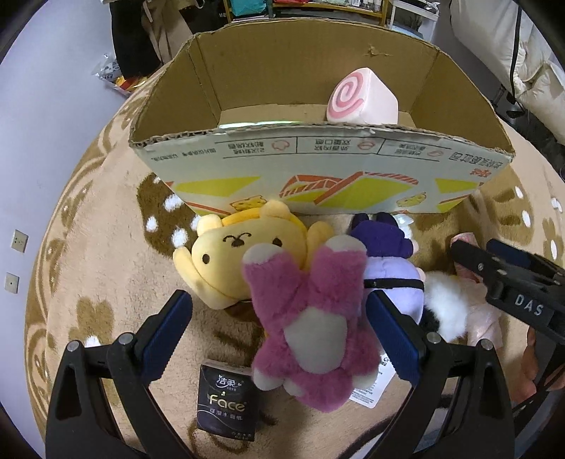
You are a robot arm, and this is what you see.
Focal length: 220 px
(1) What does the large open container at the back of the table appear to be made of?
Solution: Printed cardboard
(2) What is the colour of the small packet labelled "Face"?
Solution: The packet labelled "Face" is black.
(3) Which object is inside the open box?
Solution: A small pink and white object with a swirl on it is in the open box.
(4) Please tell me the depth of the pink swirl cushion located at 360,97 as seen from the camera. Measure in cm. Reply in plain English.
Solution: Close to 14.8 cm.
